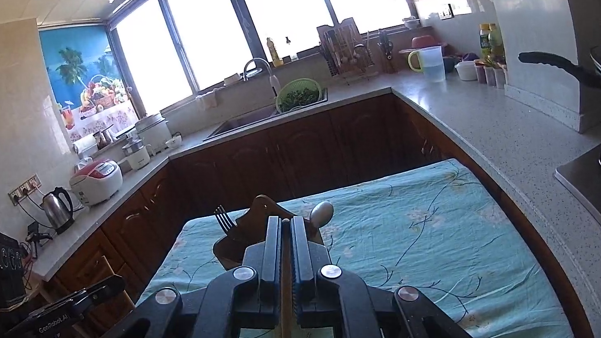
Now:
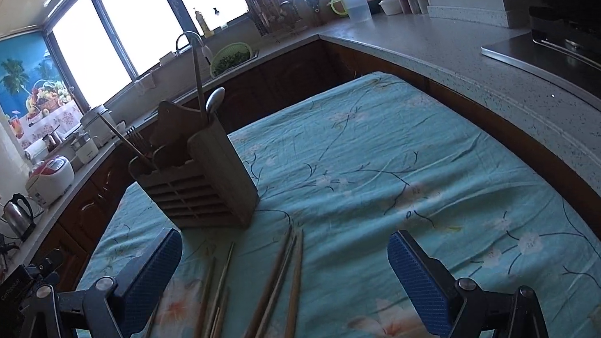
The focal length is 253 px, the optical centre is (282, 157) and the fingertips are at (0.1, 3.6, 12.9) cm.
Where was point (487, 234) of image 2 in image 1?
out of view
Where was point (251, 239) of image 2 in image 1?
[327, 334]
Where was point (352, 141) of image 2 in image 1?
[427, 250]
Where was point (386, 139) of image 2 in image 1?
[457, 255]
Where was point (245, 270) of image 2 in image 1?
out of view
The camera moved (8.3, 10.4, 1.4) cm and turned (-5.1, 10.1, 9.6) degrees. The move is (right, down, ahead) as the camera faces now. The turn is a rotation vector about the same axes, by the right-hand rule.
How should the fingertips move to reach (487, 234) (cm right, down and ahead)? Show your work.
In image 1: out of view, so can't triangulate
Depth ≈ 15.5 cm
Right of the camera ≈ 17.6 cm
Down from the camera ≈ 6.6 cm
From the fingertips = (right, down, depth) − fingertips = (17.6, 6.6, 15.5) − (0.1, 3.6, 12.9) = (17.5, 3.0, 2.6) cm
Between the fingers? no
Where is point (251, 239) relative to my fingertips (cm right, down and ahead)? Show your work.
In image 1: (327, 334)
Lens distortion: too large to triangulate
Depth ≈ 28.6 cm
Right of the camera ≈ -3.7 cm
Down from the camera ≈ 9.7 cm
From the fingertips = (right, down, depth) − fingertips = (-3.7, 9.7, 28.6) − (0.1, 3.6, 12.9) = (-3.8, 6.1, 15.7) cm
Between the fingers? no
